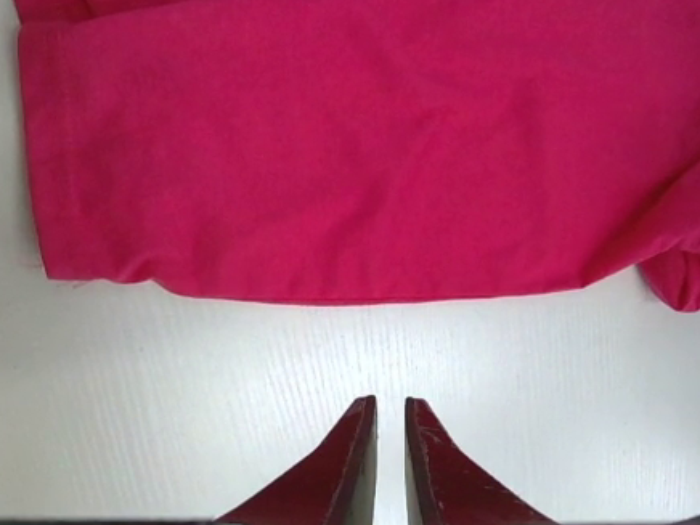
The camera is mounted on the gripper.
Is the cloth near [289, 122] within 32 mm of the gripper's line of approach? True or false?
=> false
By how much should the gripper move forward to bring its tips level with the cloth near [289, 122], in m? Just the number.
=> 0.200
